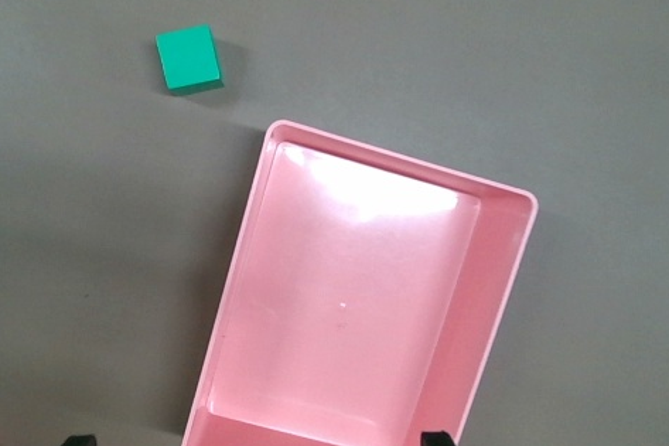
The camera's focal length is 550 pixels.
Imagine arms parked at each side of the frame. Which arm, left or right, would need to stretch more to reach the green cube at pixel (187,51)?
right
If the green cube at pixel (187,51) were nudged away from the picture's centre line, which way would it travel, right or left?
left
